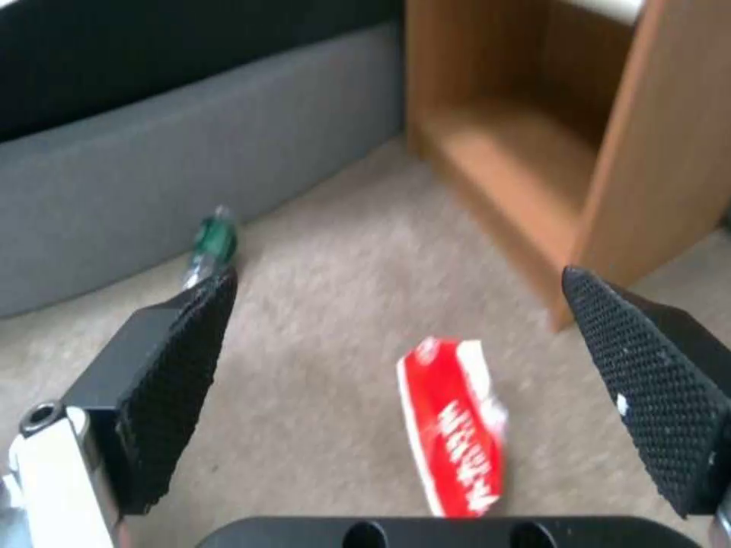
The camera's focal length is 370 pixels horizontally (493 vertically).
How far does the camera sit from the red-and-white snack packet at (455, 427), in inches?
14.6 inches
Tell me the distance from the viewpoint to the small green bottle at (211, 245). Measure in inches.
21.3 inches
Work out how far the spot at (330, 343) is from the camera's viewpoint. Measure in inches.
19.6 inches
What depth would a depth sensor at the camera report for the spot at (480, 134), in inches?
24.8 inches
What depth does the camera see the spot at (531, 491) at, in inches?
14.7 inches
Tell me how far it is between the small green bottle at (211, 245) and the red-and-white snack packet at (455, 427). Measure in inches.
15.3 inches
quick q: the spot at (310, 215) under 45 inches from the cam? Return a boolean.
true
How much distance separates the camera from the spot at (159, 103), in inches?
19.4 inches
